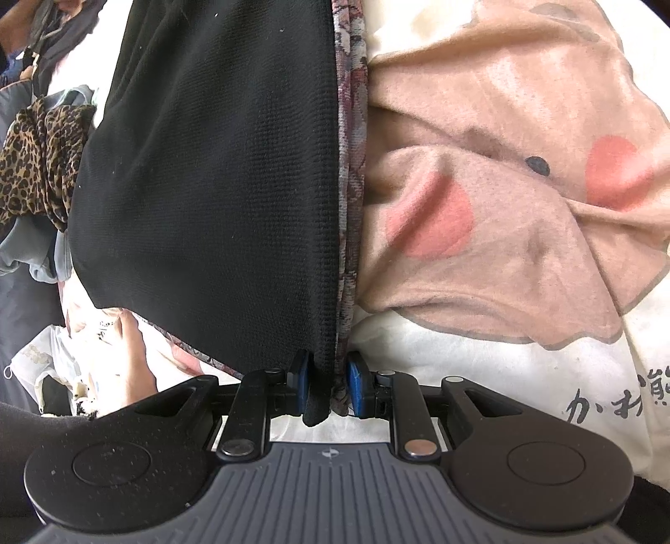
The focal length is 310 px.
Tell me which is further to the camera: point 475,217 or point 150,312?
point 150,312

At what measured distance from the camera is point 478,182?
105 mm

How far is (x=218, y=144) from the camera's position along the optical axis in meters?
0.130

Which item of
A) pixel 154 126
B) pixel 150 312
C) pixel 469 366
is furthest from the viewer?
pixel 150 312

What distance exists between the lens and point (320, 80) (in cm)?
9.7

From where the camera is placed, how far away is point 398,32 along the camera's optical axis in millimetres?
105

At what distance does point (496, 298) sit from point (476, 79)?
0.303ft

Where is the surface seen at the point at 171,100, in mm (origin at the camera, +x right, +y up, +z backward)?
(-93, 106, -140)

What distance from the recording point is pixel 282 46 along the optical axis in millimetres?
102

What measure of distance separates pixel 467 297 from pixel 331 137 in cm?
8.3

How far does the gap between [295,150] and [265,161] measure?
0.61 inches

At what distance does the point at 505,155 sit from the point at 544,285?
2.11 inches

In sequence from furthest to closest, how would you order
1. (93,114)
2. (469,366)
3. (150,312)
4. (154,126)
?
(93,114)
(150,312)
(154,126)
(469,366)

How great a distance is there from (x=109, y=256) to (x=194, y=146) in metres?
0.137

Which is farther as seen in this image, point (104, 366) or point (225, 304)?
point (104, 366)

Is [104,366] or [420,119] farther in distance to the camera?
[104,366]

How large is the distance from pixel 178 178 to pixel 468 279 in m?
0.157

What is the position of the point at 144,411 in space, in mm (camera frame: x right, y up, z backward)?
(-49, -34, -66)

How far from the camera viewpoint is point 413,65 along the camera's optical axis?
0.108 m

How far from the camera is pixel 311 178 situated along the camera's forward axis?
0.108 metres

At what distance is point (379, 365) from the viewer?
157 millimetres

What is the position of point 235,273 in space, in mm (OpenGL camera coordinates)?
(-46, 5, -145)

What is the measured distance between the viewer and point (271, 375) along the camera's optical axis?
96mm
